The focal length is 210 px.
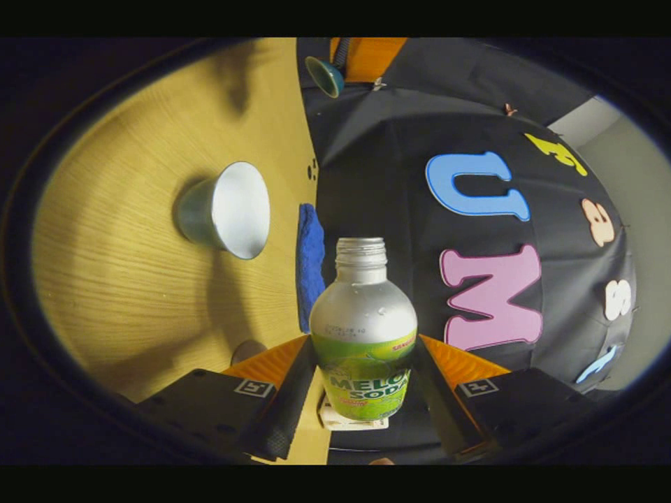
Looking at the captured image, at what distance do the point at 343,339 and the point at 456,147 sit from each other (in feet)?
2.454

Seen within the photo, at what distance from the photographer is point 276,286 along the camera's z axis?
0.290 meters

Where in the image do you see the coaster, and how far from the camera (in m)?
[248,351], 0.174 m

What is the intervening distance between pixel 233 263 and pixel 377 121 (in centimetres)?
71.1

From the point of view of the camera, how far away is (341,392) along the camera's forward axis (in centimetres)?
10.7

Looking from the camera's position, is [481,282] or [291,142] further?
[481,282]

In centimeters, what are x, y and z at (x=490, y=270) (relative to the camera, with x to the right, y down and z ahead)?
(40.3, 4.7, 44.2)

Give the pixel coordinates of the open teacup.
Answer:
[226, 209]

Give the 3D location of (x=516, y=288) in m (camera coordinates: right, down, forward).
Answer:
(0.489, 0.105, 0.402)

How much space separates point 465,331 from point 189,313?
1.848 feet

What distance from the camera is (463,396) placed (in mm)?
50

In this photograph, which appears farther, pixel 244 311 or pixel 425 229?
pixel 425 229

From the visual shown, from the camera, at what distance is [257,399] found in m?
0.056

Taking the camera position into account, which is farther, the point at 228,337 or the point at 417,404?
the point at 417,404

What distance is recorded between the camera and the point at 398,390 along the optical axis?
106mm

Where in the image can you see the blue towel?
[309,262]

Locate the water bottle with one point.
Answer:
[363, 335]

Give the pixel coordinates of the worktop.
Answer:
(125, 293)

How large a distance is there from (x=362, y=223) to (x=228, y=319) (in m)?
0.485

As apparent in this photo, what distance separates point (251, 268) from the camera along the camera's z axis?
0.221 metres

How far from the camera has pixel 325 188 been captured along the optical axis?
25.78 inches

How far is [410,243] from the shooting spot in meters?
0.530
